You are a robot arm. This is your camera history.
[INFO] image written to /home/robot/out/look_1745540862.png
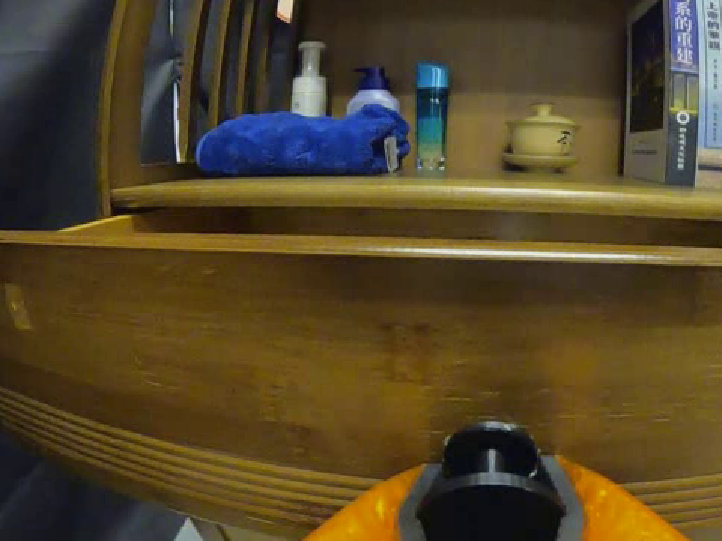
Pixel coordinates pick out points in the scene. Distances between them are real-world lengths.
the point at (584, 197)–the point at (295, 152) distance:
9.8 inches
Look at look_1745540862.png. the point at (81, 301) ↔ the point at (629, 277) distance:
8.4 inches
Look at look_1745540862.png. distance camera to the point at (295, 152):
16.2 inches
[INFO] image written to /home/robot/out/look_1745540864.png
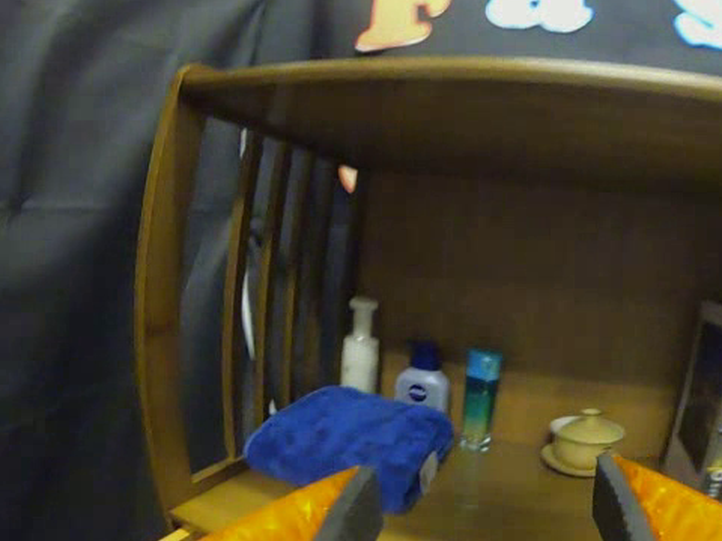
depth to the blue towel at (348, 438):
18.7 inches
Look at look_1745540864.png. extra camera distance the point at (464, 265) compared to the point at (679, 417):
6.2 inches
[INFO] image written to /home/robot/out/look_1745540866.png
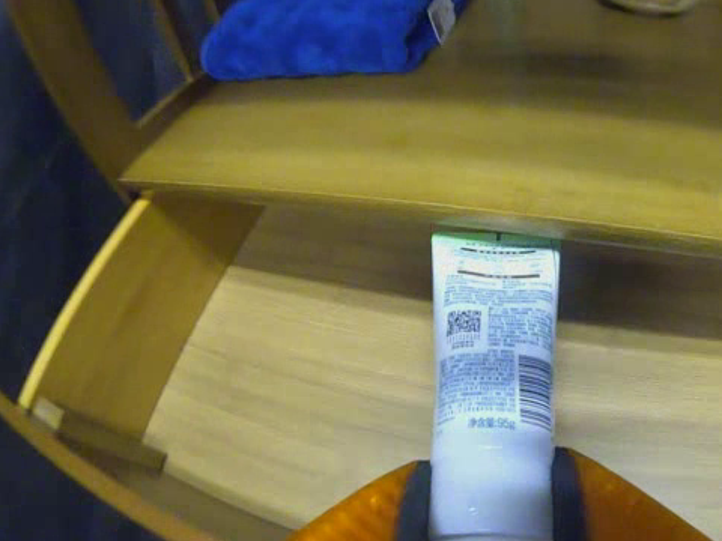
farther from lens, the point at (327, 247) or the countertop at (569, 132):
the point at (327, 247)
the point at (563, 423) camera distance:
9.5 inches
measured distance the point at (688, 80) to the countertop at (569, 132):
4.4 inches
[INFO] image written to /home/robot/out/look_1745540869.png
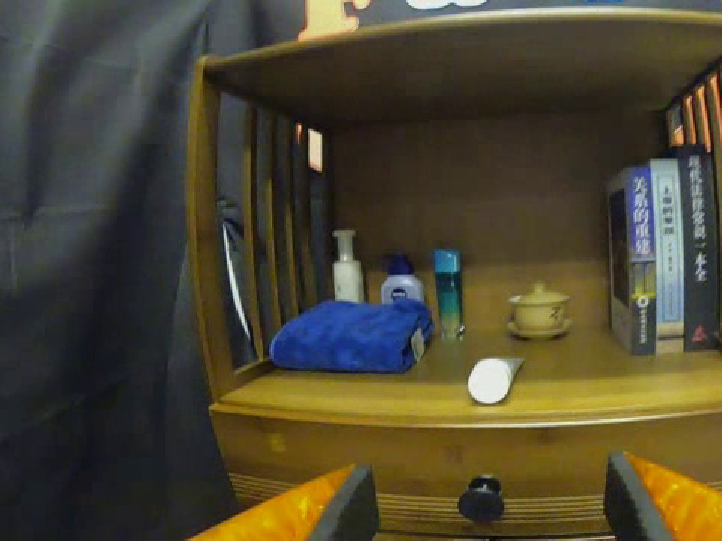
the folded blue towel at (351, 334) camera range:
23.0 inches
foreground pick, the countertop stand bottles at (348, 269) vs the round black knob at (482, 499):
the round black knob
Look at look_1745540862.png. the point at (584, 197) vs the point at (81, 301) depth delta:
2.7 inches
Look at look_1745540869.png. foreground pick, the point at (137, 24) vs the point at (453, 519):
the point at (453, 519)
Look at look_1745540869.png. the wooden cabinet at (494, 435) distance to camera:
15.2 inches
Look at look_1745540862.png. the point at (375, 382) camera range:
6.4 inches
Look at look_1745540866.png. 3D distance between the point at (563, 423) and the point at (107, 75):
14.7 inches
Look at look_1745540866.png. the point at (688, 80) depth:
9.2 inches
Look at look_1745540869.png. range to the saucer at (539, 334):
25.4 inches
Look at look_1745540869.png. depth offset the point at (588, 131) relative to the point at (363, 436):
10.5 inches
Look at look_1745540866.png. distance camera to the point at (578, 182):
7.8 inches
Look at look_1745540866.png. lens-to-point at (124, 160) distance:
11.9 inches
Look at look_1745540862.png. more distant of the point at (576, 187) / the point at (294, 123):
the point at (294, 123)
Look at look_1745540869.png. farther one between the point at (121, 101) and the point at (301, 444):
the point at (121, 101)
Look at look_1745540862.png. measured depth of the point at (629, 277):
5.3 inches
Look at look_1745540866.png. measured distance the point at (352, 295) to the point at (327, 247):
2.2 inches
